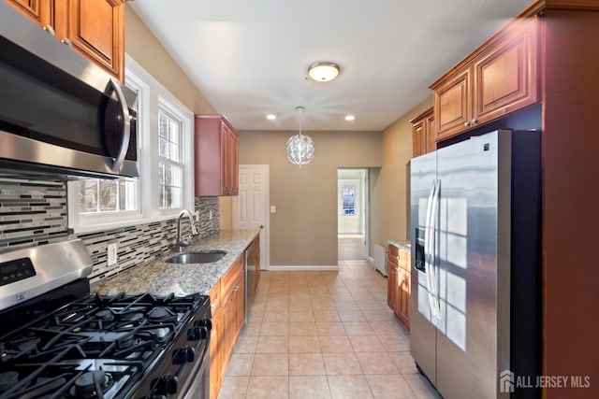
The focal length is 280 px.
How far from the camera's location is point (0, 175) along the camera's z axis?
1.04m

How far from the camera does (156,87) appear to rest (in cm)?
232

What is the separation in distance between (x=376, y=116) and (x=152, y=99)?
10.8ft

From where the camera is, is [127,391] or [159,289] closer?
[127,391]

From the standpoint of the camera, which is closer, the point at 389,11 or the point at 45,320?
the point at 45,320

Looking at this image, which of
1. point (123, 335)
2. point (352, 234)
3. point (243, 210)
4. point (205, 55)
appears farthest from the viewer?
point (352, 234)

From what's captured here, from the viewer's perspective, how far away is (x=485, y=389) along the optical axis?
144 cm

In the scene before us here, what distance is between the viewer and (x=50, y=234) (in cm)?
128

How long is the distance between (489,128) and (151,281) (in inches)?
99.7

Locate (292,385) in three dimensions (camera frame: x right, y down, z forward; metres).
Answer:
(-0.05, 1.40, 2.09)

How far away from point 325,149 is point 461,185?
3933mm

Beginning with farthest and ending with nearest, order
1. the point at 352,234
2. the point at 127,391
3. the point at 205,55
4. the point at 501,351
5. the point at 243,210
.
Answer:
the point at 352,234 → the point at 243,210 → the point at 205,55 → the point at 501,351 → the point at 127,391

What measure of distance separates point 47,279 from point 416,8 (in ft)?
8.38

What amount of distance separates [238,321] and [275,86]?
8.35ft

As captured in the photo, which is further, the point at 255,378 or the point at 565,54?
the point at 255,378

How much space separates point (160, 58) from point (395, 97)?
2.72 meters

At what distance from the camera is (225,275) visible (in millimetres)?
2020

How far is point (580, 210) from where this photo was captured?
54.8 inches

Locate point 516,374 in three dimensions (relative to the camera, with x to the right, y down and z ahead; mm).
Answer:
(1078, 871, 1388)

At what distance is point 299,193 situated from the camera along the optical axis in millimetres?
5430

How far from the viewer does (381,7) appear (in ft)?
6.25

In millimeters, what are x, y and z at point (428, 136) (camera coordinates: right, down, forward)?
(1381, -673, 2992)

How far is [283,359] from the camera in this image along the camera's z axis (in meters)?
2.41
